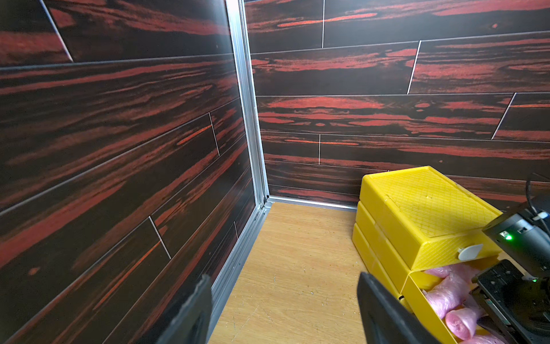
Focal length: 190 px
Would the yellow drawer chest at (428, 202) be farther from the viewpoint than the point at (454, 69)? No.
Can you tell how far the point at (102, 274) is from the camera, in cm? 27.8 cm.
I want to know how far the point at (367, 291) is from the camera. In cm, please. 7.9 cm.
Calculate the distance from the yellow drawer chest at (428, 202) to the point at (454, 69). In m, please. 0.311 m.
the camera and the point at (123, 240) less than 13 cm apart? No.
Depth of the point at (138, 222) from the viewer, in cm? 32.5 cm.
